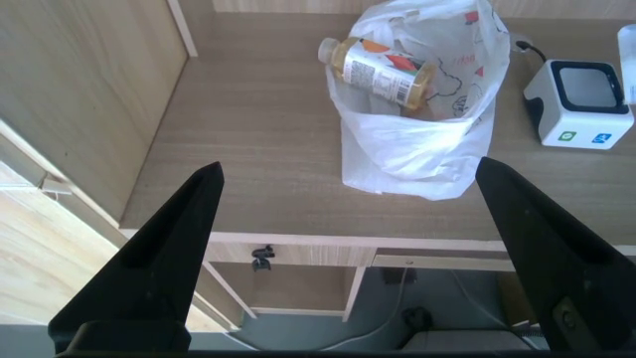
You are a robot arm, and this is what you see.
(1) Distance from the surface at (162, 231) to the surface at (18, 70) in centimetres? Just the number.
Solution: 27
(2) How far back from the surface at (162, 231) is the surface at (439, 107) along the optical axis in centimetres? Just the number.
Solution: 39
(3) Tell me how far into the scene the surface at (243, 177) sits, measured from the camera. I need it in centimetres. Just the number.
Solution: 42
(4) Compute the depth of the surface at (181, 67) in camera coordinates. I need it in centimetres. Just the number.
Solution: 53
